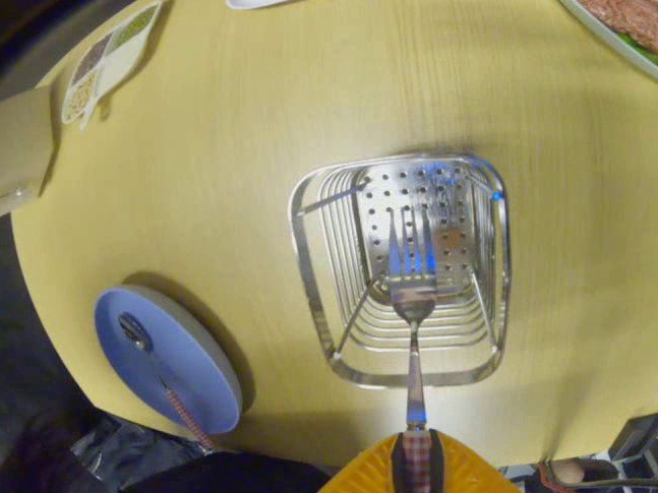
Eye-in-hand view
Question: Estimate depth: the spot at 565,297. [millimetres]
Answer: approximately 197 millimetres

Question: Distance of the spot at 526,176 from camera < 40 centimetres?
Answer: yes

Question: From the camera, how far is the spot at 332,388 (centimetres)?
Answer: approximately 27.7 centimetres

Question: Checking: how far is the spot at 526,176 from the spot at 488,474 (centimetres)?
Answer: approximately 19.6 centimetres

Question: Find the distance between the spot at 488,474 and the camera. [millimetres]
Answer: approximately 76 millimetres

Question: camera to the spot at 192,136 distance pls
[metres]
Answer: approximately 0.242 metres

